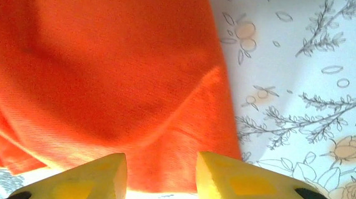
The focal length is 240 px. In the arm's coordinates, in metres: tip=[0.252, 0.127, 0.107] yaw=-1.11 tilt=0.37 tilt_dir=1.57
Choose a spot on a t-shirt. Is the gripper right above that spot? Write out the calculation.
T-shirt: pixel (113, 47)
Going straight down, the gripper lands at: (191, 105)
Gap right in the picture ≈ -0.044 m
Gap up in the picture ≈ 0.035 m
Picture right, in the arm's axes = (cos(yaw), sin(yaw)) = (cos(-1.11), sin(-1.11)) = (0.445, -0.896)
Picture up, in the arm's axes = (-sin(yaw), cos(yaw)) = (0.896, 0.445)
Move = gap right × picture right + gap up × picture up = -0.044 × (0.445, -0.896) + 0.035 × (0.896, 0.445) = (0.012, 0.055) m
Goal = tip + move = (0.252, 0.127) + (0.012, 0.055) = (0.264, 0.182) m
Distance to move = √(0.012² + 0.055²) = 0.056 m
Lined up (within 0.02 m)? 0.056 ≥ 0.02, so no
